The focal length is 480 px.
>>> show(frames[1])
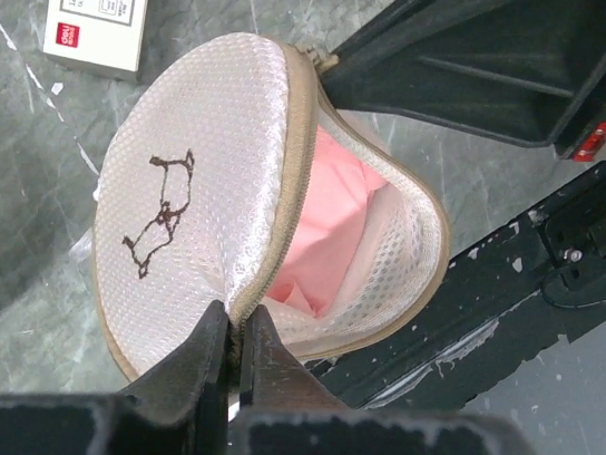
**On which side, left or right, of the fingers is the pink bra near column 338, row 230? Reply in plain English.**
Right!

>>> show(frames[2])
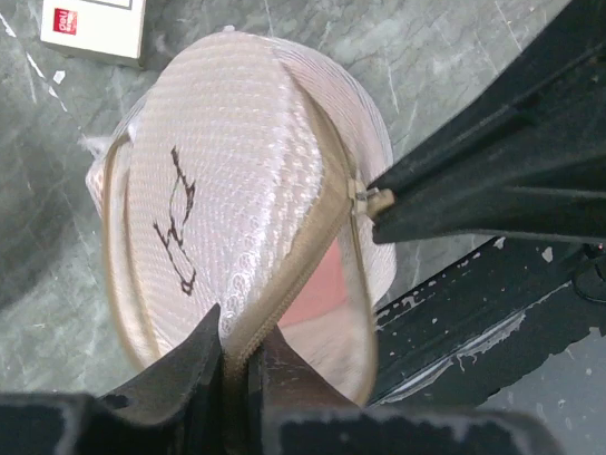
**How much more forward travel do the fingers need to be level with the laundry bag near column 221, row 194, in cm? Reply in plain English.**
2.6 cm in the pointing direction.

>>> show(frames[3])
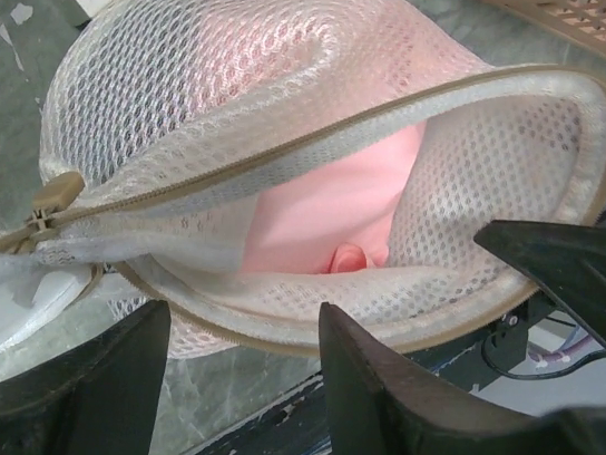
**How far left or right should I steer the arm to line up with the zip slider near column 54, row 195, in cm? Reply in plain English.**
Estimate: 4.8 cm left.

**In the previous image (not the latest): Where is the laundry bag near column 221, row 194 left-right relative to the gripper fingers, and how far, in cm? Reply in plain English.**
0.7 cm left, roughly.

